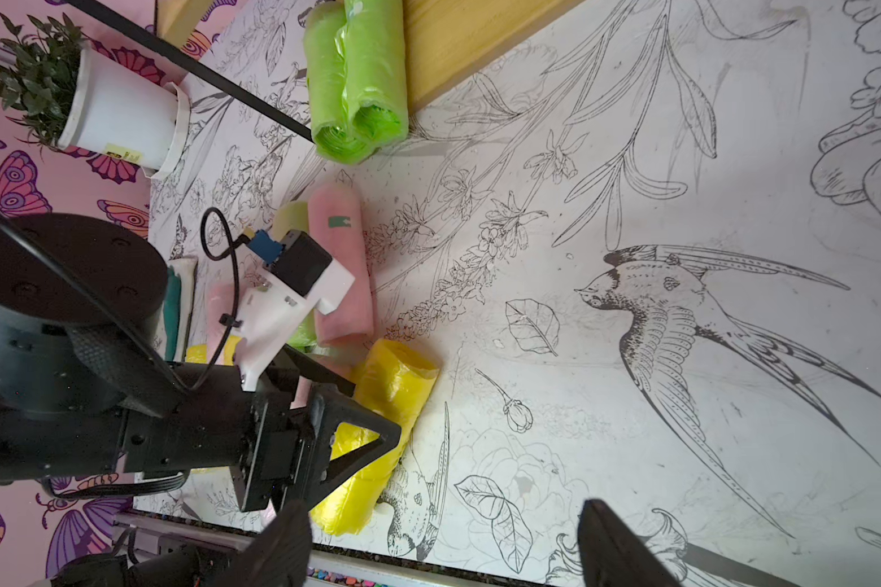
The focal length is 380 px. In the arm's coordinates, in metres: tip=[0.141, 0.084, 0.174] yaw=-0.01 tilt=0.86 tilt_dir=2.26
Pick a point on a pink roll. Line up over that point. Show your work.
Pink roll: pixel (344, 326)
Where the gripper would land: (612, 435)
Offset right in the image: about -0.192 m
Offset up in the image: about 0.068 m
Image right, in the arm's axes = (cos(yaw), sin(yaw)) = (cos(-0.01), sin(-0.01)) = (1.000, -0.010)
Image up, in the arm's axes = (-sin(yaw), cos(yaw)) = (0.010, 1.000)
Move = offset right * image right + offset up * image up = -0.192 * (1.000, -0.010) + 0.068 * (0.010, 1.000) = (-0.191, 0.070) m
Goal = tip + move = (0.141, 0.084) + (-0.191, 0.070) = (-0.050, 0.154) m
Length of the move = sqrt((-0.191)^2 + 0.070^2) = 0.203 m
Lined up before moving (within 0.02 m)? 0.203 >= 0.02, so no
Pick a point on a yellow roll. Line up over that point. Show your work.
Yellow roll: pixel (397, 373)
Where the gripper would land: (612, 435)
Offset right in the image: about -0.141 m
Offset up in the image: about 0.033 m
Image right, in the arm's axes = (cos(yaw), sin(yaw)) = (cos(-0.01), sin(-0.01)) = (1.000, -0.010)
Image up, in the arm's axes = (-sin(yaw), cos(yaw)) = (0.010, 1.000)
Move = offset right * image right + offset up * image up = -0.141 * (1.000, -0.010) + 0.033 * (0.010, 1.000) = (-0.141, 0.034) m
Goal = tip + move = (0.141, 0.084) + (-0.141, 0.034) = (0.000, 0.118) m
Length of the move = sqrt((-0.141)^2 + 0.034^2) = 0.145 m
Lined up before moving (within 0.02 m)? 0.145 >= 0.02, so no
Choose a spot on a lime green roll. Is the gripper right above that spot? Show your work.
Lime green roll: pixel (374, 47)
Where the gripper would land: (612, 435)
Offset right in the image: about -0.151 m
Offset up in the image: about 0.278 m
Image right, in the arm's axes = (cos(yaw), sin(yaw)) = (cos(-0.01), sin(-0.01)) = (1.000, -0.010)
Image up, in the arm's axes = (-sin(yaw), cos(yaw)) = (0.010, 1.000)
Move = offset right * image right + offset up * image up = -0.151 * (1.000, -0.010) + 0.278 * (0.010, 1.000) = (-0.148, 0.280) m
Goal = tip + move = (0.141, 0.084) + (-0.148, 0.280) = (-0.007, 0.364) m
Length of the move = sqrt((-0.148)^2 + 0.280^2) = 0.317 m
Lined up (within 0.02 m)? 0.317 >= 0.02, so no
